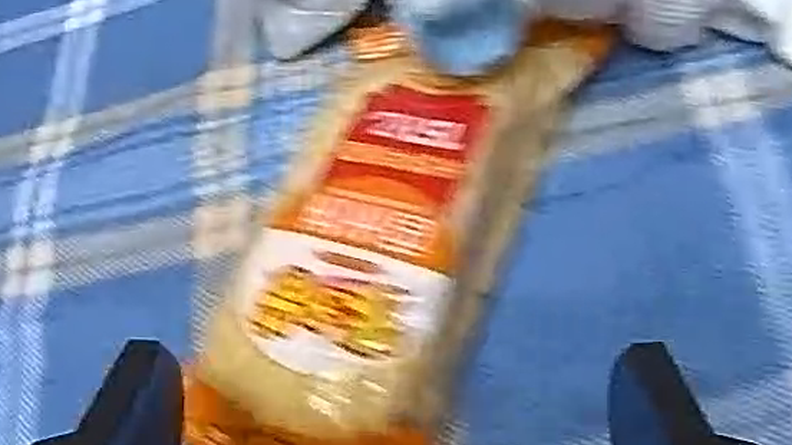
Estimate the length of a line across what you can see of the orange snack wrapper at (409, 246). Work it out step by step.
True size ≈ 3.9 cm
Edge pixels: (281, 195), (493, 280)
Size in pixels = √((493 − 281)² + (280 − 195)²) = 228 px
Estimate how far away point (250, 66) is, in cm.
20.5
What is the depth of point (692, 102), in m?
0.17
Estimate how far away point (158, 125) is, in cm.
20.0
